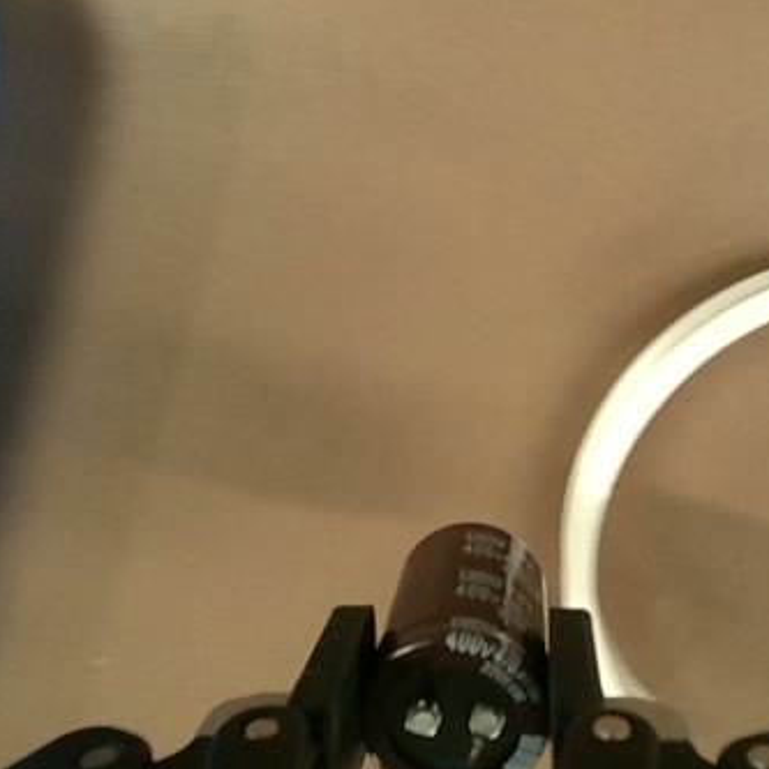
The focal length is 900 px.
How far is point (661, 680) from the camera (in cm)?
25.9
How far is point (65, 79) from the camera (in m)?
0.232
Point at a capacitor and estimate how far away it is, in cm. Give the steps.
Location: (460, 666)
Edge pixels: (382, 642), (545, 677)
Apparent size = sqrt((545 - 382)^2 + (677 - 642)^2) = 167 px
Real size: about 2.6 cm
Distance = focal length * real size / apparent size = 900 * 2.6 / 167 = 14.0 cm
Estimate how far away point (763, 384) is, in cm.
23.7
